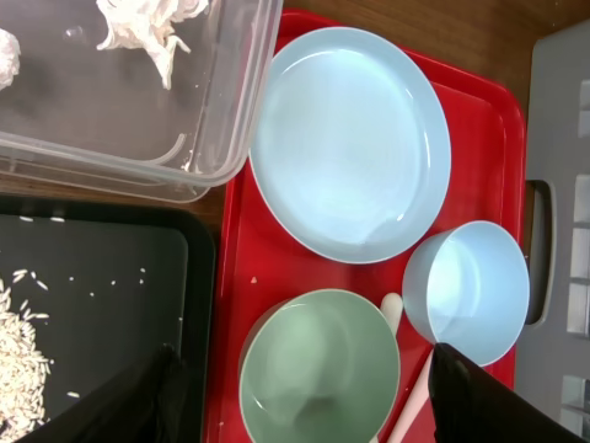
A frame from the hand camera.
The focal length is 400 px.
Depth estimate for the surface at 363,247, please. Use inches. Number only. 12.8
What's nearer the camera in this picture, the surface at 448,385 or the surface at 526,336? surface at 448,385
Measure the surface at 509,139 to the surface at 542,308, straight line. Use inches. Number only. 6.8
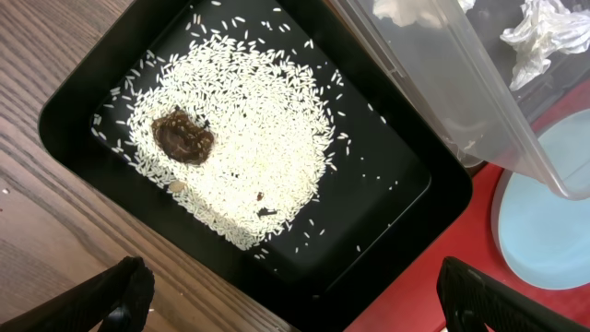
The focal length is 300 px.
Depth estimate for the surface at 328,32, please. Use inches. Number only. 8.3
What's nearer the camera in this picture, the surface at 392,132 or the surface at 147,283? surface at 147,283
Measure the surface at 328,32 to the surface at 399,41, straight line. Use inches. Number only. 2.3
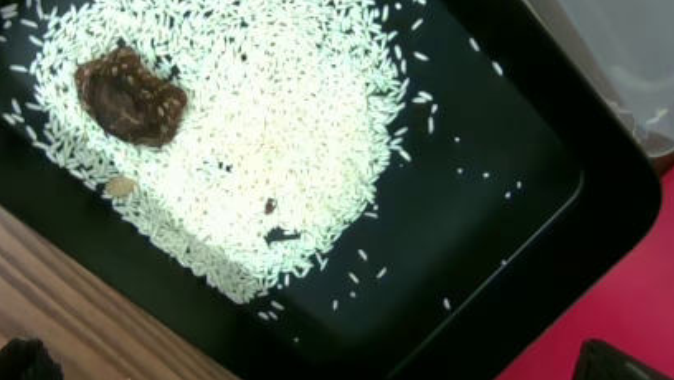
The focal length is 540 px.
Depth estimate for the surface at 613,359, please. Use inches. Number only. 3.4
What's nearer the camera in this picture, the surface at 28,352 or the surface at 580,192? surface at 28,352
Measure the surface at 408,255 to the surface at 498,190, straight line. Use inches. Number only. 2.1
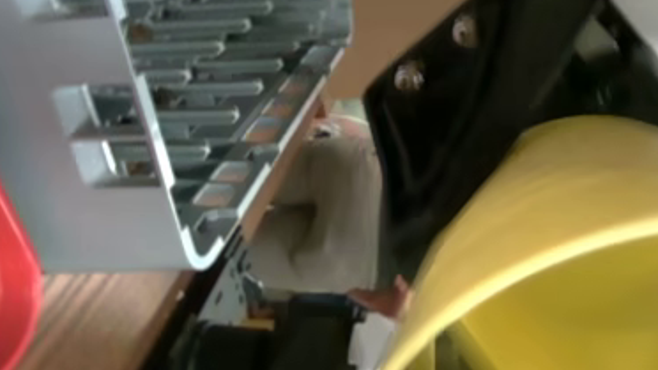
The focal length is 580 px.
Depth estimate for the surface at 122,331, please. Use inches. Number only. 17.7
What's nearer the camera in this picture, the surface at 0,89 or the surface at 253,351? surface at 0,89
Measure the surface at 308,61 to the surface at 462,11, straight line. Use inches. Number only. 19.2
